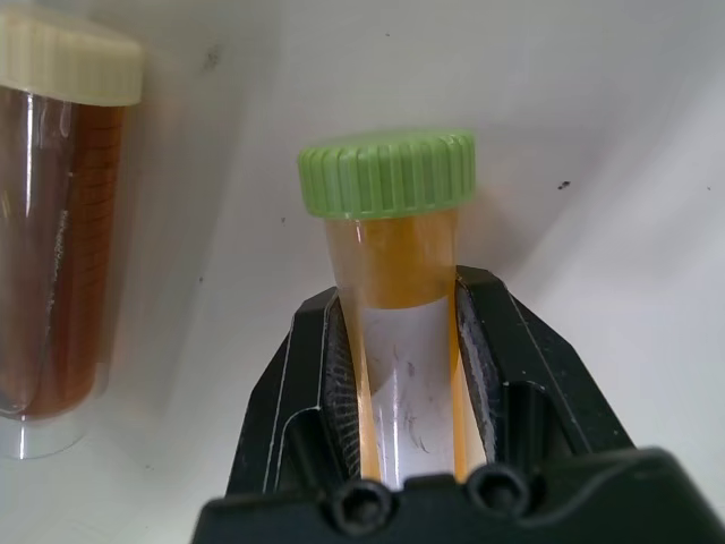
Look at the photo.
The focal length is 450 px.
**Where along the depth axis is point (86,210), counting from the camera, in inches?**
Approx. 4.1 inches.

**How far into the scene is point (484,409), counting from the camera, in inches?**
Approx. 3.1 inches.

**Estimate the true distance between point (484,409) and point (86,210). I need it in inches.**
Approx. 3.8 inches.

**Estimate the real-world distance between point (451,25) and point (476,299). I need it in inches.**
Approx. 2.1 inches.

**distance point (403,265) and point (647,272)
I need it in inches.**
Approx. 2.3 inches.

